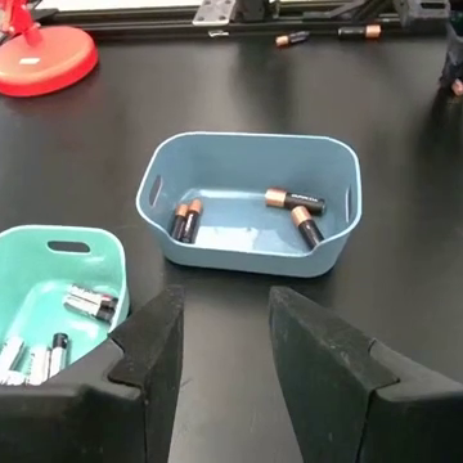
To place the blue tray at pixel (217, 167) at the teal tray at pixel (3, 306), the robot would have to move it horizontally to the left in the image.
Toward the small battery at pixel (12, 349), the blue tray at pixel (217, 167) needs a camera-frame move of 14.9 centimetres to the left, 13.8 centimetres down and 7.4 centimetres back.
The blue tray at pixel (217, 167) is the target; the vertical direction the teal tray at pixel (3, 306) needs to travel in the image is up.
